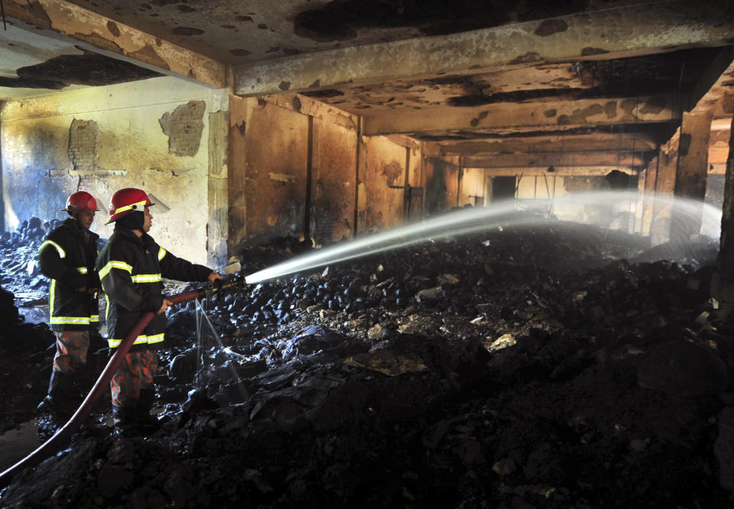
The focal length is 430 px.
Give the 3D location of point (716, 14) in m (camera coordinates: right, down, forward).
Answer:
(3.27, -2.24, 4.04)

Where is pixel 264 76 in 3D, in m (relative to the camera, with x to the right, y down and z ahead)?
(-1.52, -2.64, 6.39)

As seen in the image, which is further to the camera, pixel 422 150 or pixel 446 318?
pixel 422 150

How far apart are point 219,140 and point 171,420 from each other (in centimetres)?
485

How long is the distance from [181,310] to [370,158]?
6731mm

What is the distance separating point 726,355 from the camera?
3219mm

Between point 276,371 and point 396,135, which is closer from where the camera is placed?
point 276,371

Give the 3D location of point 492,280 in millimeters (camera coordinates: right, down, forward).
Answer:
(1976, 402, 6789)

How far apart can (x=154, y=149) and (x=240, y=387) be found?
18.0 ft

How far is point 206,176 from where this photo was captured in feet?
22.6

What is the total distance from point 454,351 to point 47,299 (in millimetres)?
6847

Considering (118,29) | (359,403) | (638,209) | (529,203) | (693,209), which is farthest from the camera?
(529,203)

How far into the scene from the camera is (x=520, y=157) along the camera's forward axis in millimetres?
16047

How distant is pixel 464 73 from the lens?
513 cm

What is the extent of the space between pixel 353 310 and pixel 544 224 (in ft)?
41.8

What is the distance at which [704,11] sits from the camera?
4.05 m

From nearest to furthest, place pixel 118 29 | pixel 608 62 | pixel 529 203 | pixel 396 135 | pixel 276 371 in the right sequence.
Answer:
1. pixel 276 371
2. pixel 118 29
3. pixel 608 62
4. pixel 396 135
5. pixel 529 203

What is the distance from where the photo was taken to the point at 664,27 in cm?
419

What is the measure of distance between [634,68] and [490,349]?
473 cm

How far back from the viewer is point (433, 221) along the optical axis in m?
15.4

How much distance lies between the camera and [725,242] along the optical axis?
4.63 meters

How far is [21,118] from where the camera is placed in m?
9.15
